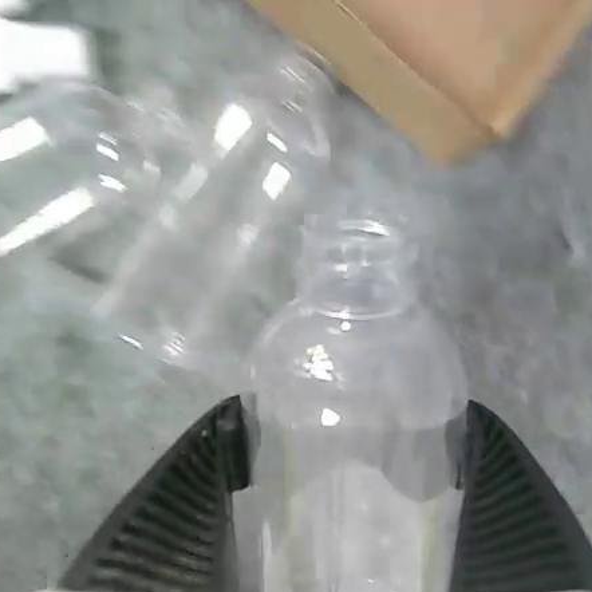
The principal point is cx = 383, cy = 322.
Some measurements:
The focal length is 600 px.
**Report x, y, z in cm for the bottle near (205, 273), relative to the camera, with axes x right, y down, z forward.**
(-6.4, -1.8, 22.2)

